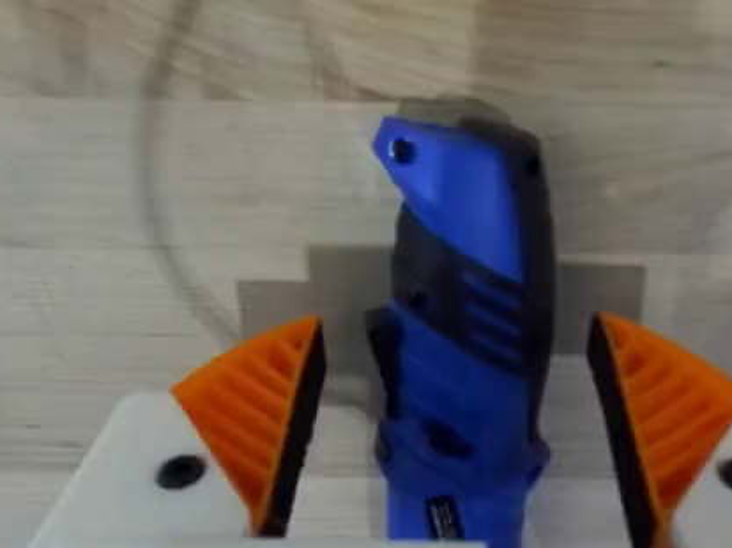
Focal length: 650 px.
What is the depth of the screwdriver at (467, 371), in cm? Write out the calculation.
Actual size ≈ 4.9 cm
Edge pixels: (379, 369), (547, 374)
Apparent size = √((547 − 379)² + (374 − 369)²) = 168 px
Depth = focal length × actual size ÷ apparent size = 650 × 4.9 ÷ 168 = 19.0 cm
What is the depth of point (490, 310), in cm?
17.3
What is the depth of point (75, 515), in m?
0.137
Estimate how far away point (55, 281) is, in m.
0.209
